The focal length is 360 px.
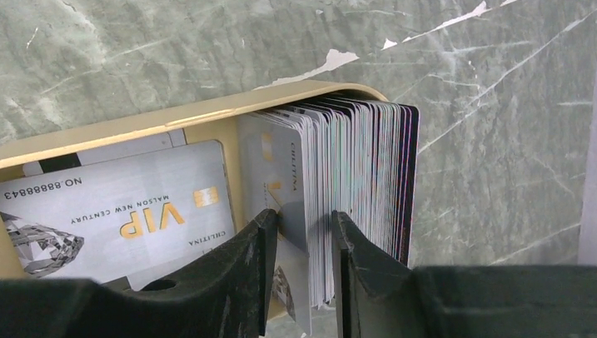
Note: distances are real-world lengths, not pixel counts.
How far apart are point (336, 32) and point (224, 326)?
0.166m

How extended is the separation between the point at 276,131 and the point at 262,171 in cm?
2.6

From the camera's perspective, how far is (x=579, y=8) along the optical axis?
294mm

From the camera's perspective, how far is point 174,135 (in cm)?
16.3

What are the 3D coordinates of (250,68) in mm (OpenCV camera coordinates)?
(-23, -49, 178)

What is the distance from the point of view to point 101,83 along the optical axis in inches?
5.97

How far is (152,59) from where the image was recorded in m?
0.158

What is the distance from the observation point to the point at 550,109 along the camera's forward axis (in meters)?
0.314

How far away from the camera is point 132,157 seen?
0.515ft

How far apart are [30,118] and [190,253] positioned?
8.7 centimetres

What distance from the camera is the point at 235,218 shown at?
18.9cm

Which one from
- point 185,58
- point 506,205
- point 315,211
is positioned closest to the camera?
point 315,211

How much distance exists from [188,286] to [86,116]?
113mm

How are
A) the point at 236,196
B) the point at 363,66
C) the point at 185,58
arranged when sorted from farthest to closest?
the point at 363,66 → the point at 236,196 → the point at 185,58

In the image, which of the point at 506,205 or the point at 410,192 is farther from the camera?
the point at 506,205

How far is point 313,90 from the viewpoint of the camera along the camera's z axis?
0.488 feet

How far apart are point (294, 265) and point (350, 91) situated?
0.270ft

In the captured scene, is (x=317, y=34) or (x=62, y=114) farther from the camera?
(x=317, y=34)

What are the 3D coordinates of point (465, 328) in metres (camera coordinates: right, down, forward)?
(0.014, 0.014, 0.030)

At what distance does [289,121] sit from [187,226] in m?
0.079

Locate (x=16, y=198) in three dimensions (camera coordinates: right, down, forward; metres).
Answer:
(-0.107, 0.011, 0.142)

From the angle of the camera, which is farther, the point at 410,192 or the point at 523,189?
the point at 523,189

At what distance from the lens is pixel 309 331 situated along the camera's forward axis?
157 millimetres
